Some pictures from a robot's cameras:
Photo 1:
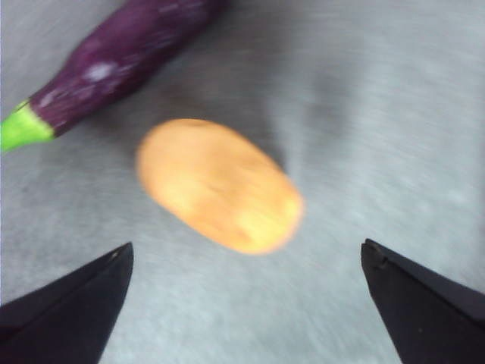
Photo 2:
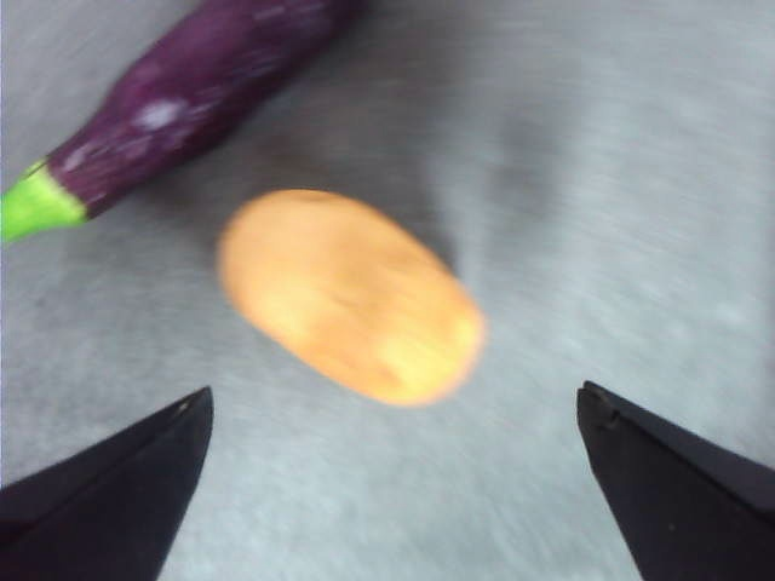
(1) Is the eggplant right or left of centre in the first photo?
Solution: left
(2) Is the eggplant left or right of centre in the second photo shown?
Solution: left
